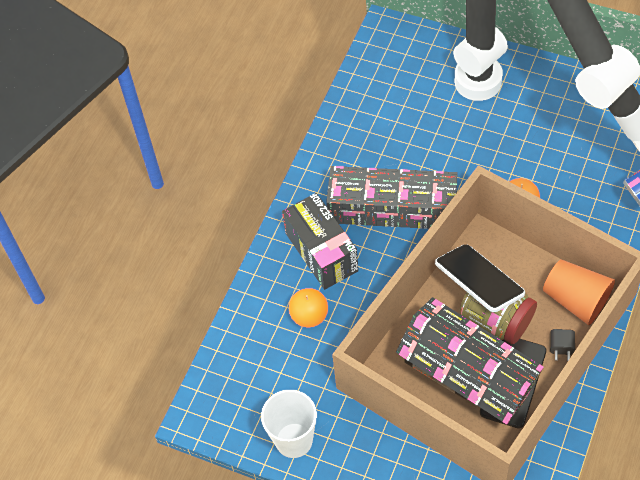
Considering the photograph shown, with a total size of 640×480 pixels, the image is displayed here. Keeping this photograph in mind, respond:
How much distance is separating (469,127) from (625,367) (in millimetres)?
715

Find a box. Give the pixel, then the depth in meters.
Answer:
(389, 196), 2.040 meters

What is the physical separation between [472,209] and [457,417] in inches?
13.88

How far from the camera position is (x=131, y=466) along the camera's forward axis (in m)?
2.543

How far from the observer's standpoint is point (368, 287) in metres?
2.030

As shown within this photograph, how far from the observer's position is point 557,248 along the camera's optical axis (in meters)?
2.014

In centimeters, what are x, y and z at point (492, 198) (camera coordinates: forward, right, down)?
(202.1, 27.7, -6.7)

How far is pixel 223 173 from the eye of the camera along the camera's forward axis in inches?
114.13

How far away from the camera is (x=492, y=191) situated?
2004mm

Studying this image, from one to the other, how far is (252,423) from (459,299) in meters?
0.384

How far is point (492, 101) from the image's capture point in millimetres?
2206

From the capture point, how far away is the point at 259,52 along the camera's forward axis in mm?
3077

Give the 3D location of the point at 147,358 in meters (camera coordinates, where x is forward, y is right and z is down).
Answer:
(2.666, -0.365, 0.251)

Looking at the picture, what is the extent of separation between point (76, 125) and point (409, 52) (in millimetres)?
1037

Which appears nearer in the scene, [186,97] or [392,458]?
[392,458]

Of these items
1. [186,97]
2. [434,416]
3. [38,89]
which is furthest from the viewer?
[186,97]

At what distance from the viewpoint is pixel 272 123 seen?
2.964 metres

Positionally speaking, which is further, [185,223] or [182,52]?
[182,52]
